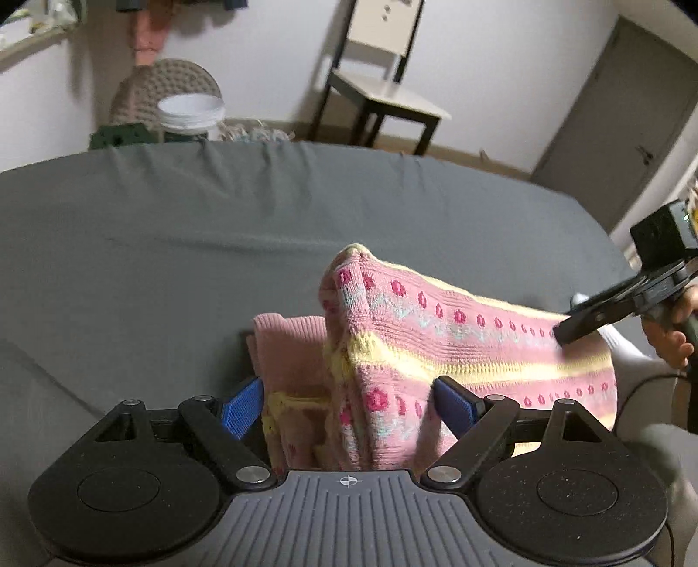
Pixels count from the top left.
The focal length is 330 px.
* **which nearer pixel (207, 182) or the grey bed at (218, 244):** grey bed at (218, 244)
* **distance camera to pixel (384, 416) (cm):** 11.6
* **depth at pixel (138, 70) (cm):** 78.9
